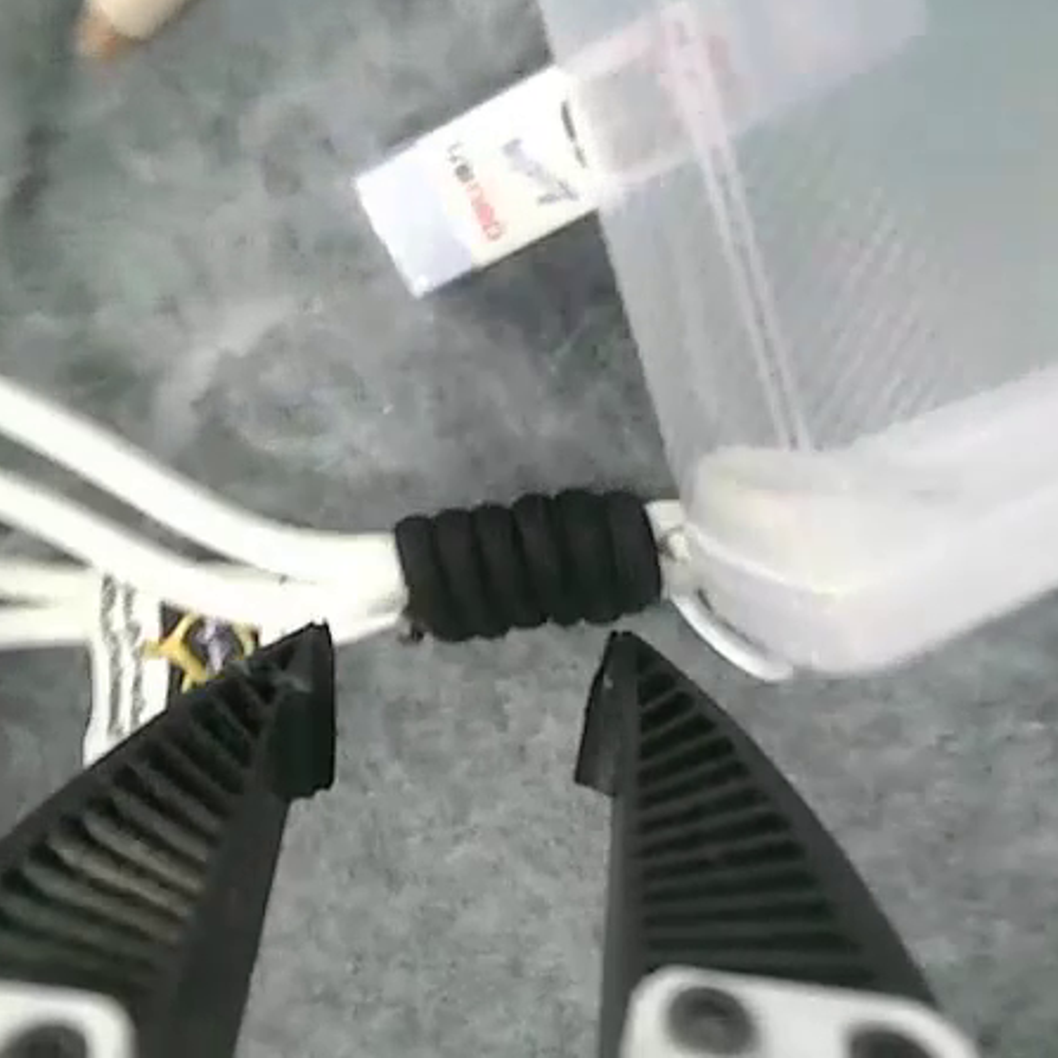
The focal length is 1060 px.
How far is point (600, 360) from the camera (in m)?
0.14
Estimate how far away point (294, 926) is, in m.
0.17
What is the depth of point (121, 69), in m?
0.13
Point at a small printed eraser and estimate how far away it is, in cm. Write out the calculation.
Pixel: (481, 188)
Opposite edges: (381, 238), (574, 137)
Span in pixels = √((574 − 381)² + (238 − 137)²) = 218 px
Real span ≈ 2.6 cm
Distance = focal length × real span / span in pixels = 1060 × 2.6 / 218 = 12.6 cm
